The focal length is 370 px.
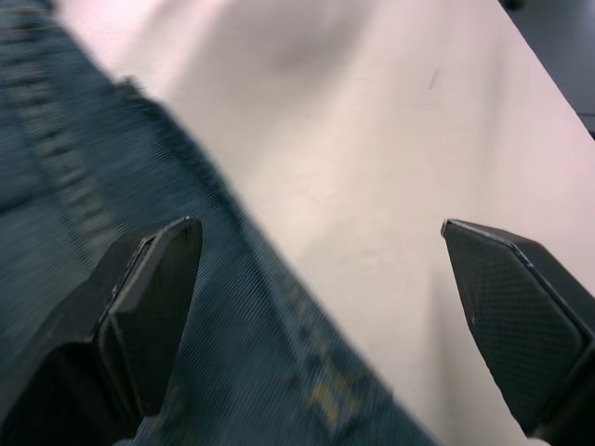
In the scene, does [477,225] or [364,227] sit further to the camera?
[364,227]

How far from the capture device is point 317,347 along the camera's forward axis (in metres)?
0.11

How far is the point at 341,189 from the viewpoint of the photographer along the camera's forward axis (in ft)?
0.50

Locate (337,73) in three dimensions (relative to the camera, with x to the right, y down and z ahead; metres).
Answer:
(0.020, -0.078, 0.190)

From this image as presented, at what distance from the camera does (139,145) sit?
0.14m

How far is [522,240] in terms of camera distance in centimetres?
7.2

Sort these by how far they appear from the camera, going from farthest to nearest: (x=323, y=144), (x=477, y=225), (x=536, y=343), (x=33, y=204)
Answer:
(x=323, y=144), (x=33, y=204), (x=477, y=225), (x=536, y=343)

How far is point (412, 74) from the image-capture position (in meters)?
0.19

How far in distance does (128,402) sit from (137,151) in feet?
0.34

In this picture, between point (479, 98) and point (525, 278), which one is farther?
point (479, 98)

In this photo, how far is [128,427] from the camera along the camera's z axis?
0.06 meters

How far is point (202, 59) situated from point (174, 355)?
6.63 inches

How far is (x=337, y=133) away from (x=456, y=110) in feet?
0.20

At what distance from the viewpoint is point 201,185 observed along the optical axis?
139mm

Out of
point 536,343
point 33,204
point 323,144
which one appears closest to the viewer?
point 536,343

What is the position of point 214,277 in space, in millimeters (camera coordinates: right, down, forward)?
(-27, 17, 118)

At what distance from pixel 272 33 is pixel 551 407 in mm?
210

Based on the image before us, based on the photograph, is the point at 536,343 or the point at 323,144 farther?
the point at 323,144

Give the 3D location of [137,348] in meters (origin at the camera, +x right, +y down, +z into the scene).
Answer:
(-0.027, 0.021, 0.061)

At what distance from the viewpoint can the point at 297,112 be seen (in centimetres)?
17.7

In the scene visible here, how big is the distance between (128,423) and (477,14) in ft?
0.83

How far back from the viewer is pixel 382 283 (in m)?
0.13

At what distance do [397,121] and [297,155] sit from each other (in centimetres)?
5.2
